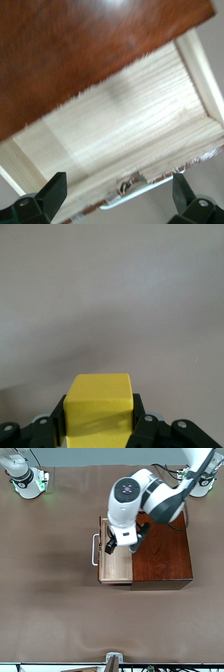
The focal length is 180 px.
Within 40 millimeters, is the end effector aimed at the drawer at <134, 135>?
Yes.
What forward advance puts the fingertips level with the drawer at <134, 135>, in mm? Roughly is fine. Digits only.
143
